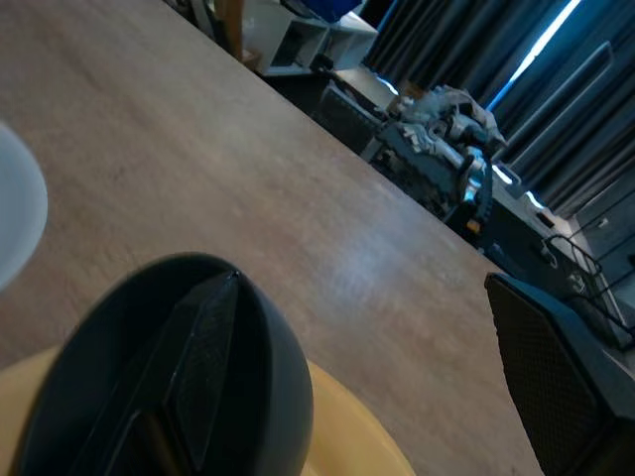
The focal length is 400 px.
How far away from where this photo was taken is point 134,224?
22.0cm

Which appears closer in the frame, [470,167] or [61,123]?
[61,123]

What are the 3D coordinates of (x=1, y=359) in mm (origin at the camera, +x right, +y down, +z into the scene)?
(-118, 47, 149)

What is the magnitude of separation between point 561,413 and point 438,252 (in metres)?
0.337

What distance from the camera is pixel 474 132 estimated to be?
171.0 centimetres

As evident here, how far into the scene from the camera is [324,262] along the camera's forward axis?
11.45 inches

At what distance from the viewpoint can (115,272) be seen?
19.5cm

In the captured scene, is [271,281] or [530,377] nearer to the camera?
[530,377]

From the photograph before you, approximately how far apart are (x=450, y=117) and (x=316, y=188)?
153.7 centimetres

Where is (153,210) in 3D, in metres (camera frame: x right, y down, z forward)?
(-0.097, -0.014, 0.235)

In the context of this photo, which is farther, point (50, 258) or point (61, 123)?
point (61, 123)

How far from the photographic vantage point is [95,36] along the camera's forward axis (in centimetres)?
34.0

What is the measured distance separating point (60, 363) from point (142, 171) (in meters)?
0.167

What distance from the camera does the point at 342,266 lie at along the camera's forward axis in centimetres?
29.9

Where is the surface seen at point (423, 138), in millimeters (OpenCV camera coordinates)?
(403, -364, 1520)

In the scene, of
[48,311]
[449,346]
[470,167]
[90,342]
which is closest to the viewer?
[90,342]

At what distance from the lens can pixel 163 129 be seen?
0.298 metres

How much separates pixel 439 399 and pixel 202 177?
0.719 feet

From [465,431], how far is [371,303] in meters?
0.099

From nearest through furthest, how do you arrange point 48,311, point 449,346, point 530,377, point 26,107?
point 530,377
point 48,311
point 26,107
point 449,346

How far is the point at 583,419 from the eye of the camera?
0.217 feet

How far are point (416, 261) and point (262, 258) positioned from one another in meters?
0.163

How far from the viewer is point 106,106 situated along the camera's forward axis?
282 mm
